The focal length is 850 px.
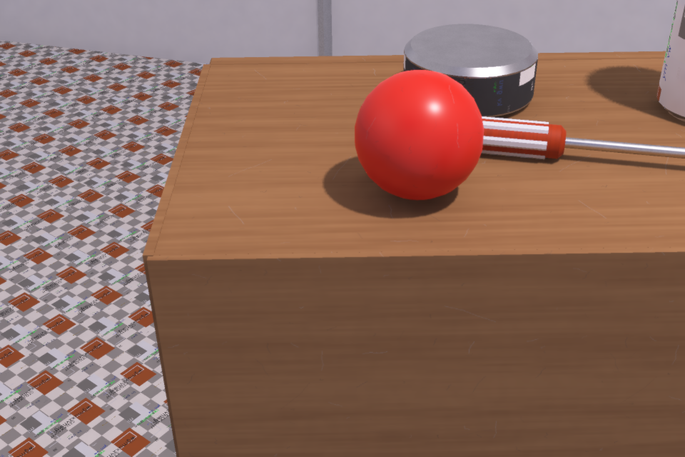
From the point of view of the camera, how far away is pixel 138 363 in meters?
2.45

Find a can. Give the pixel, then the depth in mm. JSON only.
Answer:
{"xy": [479, 63], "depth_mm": 513}

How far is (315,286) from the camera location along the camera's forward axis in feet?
1.36

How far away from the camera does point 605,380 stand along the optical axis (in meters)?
0.45

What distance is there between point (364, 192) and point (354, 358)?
0.291 feet

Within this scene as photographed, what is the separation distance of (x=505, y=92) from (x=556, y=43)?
342.9 cm

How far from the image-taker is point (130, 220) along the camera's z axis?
121.94 inches

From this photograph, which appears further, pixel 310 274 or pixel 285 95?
pixel 285 95

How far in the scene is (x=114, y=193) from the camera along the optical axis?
325.7 centimetres

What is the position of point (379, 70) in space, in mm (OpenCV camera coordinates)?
(26, -111, 596)

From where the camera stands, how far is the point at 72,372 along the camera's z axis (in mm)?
2421

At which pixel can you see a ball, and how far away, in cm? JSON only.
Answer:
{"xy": [419, 134], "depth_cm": 40.5}

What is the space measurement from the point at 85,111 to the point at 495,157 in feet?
11.98

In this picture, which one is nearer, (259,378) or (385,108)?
(385,108)

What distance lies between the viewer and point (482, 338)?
434mm

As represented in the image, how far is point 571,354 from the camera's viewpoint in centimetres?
44.1

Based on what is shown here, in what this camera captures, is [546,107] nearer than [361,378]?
No

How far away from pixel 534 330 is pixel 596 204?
0.07 metres

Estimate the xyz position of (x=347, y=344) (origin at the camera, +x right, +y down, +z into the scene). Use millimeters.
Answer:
(3, 60, 435)
